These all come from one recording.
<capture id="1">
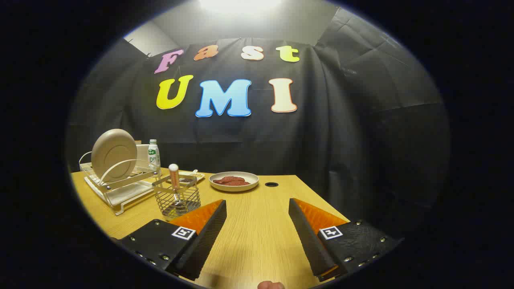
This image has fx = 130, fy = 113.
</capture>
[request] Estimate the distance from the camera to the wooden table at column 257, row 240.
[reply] ~166 millimetres
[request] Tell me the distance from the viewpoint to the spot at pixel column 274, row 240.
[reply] ~166 millimetres
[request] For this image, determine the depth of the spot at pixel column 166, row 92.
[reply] ~707 millimetres
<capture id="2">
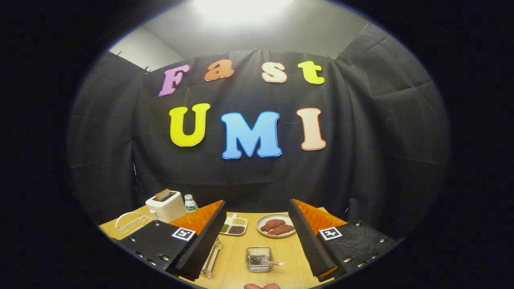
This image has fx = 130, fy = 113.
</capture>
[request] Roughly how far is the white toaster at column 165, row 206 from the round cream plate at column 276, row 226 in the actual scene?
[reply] ~520 millimetres
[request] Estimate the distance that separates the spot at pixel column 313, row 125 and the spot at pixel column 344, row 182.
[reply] ~478 millimetres
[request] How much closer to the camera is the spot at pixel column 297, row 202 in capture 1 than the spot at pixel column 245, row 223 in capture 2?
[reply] 412 millimetres
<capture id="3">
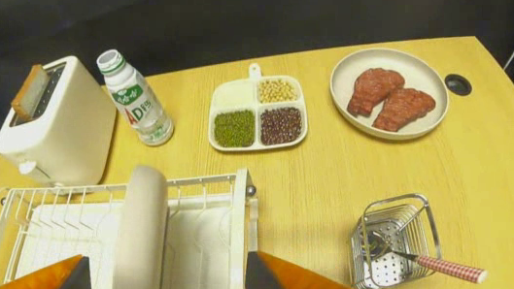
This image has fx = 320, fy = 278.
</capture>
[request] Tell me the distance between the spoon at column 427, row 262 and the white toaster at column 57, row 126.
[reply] ~523 millimetres
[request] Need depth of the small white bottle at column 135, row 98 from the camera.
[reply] ~437 millimetres
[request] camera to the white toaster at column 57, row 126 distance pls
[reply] ~393 millimetres
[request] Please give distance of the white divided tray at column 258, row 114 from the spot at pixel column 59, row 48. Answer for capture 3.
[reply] ~509 millimetres
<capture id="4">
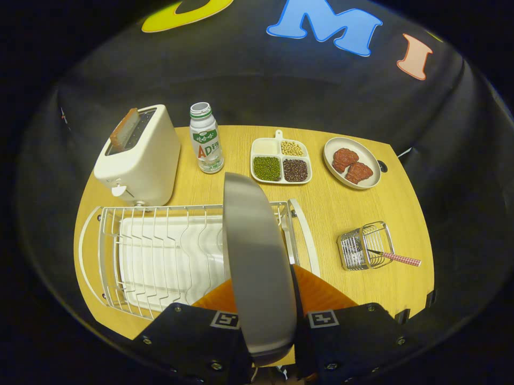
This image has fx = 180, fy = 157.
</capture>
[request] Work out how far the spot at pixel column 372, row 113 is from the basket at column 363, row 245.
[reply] ~628 millimetres
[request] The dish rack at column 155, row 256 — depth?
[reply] ~305 millimetres
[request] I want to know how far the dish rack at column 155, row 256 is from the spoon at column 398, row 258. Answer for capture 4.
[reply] ~479 millimetres
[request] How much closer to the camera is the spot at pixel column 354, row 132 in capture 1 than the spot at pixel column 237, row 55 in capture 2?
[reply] 155 millimetres
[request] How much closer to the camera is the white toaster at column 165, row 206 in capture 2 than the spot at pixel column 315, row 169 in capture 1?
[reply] 320 millimetres
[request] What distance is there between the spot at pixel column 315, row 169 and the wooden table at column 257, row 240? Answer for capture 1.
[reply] ~668 millimetres
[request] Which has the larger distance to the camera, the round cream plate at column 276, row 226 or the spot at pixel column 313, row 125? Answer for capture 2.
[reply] The spot at pixel column 313, row 125
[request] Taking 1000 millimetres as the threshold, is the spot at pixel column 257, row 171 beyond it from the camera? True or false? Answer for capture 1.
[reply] False
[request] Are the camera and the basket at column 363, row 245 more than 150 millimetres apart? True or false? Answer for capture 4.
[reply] True
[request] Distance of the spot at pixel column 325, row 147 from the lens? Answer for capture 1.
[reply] ~714 millimetres
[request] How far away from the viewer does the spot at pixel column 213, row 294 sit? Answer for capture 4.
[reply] ~87 millimetres
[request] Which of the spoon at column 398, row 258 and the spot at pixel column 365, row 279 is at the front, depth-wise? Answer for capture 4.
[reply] The spoon at column 398, row 258
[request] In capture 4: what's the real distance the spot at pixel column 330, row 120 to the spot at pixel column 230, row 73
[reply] ~426 millimetres
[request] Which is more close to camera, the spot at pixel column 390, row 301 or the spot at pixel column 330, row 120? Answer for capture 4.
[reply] The spot at pixel column 390, row 301
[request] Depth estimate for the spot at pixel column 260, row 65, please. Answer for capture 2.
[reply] ~750 millimetres
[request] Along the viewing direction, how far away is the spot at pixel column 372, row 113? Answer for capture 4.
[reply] ~536 millimetres
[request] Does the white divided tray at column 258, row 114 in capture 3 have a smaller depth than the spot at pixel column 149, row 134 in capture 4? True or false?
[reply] False
